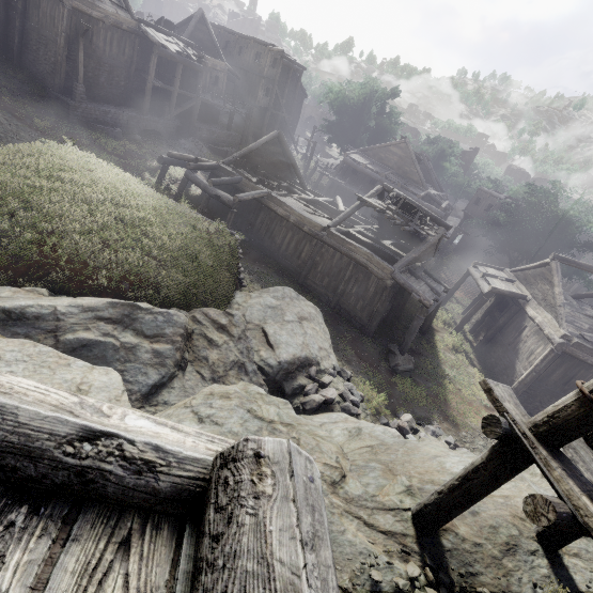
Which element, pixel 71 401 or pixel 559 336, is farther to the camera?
pixel 559 336

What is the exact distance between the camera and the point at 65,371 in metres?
5.68

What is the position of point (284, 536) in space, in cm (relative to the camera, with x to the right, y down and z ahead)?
(-4, 81, 116)

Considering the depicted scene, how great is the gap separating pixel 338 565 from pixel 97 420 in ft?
15.4

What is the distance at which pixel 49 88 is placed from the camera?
24.5 meters

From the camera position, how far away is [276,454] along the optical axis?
142 centimetres

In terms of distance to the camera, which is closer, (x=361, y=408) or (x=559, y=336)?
(x=361, y=408)

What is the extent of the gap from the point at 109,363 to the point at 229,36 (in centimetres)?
4195

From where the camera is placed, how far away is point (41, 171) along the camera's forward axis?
37.1ft

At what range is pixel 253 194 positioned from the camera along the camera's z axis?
2001 centimetres

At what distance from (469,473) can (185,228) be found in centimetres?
1159

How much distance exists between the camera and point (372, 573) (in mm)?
4576

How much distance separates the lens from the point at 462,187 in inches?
3015

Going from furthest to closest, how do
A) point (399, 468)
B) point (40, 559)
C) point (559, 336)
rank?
point (559, 336)
point (399, 468)
point (40, 559)

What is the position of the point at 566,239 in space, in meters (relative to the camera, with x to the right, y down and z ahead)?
(24.43, -5.11, 30.31)

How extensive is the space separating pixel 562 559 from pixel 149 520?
25.6ft

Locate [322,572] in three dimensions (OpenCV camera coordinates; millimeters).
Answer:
(87, 926, 1148)

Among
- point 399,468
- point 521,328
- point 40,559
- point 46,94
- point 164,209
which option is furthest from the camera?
point 46,94

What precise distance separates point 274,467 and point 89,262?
10249mm

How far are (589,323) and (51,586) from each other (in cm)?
2310

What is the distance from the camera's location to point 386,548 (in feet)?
16.5

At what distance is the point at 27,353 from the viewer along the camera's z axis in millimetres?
5718

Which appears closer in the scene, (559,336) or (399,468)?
(399,468)
